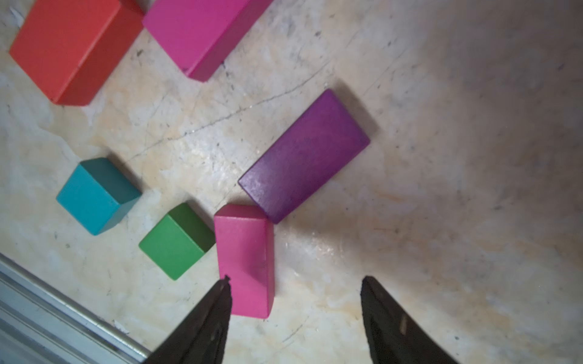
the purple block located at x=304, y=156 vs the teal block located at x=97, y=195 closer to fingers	purple block
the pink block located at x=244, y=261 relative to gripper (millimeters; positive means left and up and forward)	(+26, +4, +16)
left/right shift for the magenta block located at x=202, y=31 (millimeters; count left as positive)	+39
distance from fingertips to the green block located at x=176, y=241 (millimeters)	70
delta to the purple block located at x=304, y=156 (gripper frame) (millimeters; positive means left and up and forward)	(-5, +55, +26)
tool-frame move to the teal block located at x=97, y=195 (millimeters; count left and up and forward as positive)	(+108, +30, +33)
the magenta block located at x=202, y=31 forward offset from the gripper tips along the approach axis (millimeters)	41
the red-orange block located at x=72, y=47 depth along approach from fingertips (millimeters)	46
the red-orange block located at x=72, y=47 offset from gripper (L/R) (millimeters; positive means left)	+103
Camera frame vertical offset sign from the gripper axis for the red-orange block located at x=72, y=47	up
